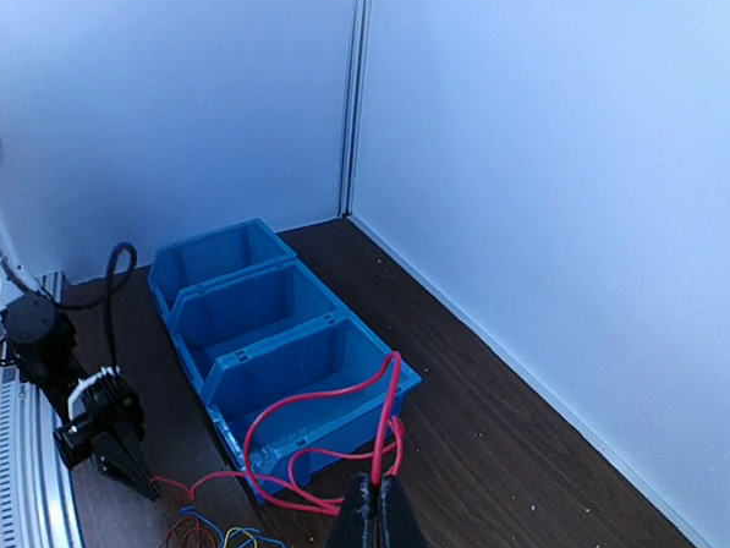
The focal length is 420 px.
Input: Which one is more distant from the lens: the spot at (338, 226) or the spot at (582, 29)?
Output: The spot at (338, 226)
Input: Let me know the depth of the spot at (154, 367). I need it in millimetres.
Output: 597 millimeters
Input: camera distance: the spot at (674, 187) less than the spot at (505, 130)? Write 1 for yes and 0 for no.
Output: 1
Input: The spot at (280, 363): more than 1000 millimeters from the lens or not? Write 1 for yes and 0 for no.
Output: 0
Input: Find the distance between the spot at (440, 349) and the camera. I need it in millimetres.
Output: 703 millimeters
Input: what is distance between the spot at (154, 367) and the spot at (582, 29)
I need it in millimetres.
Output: 806 millimeters
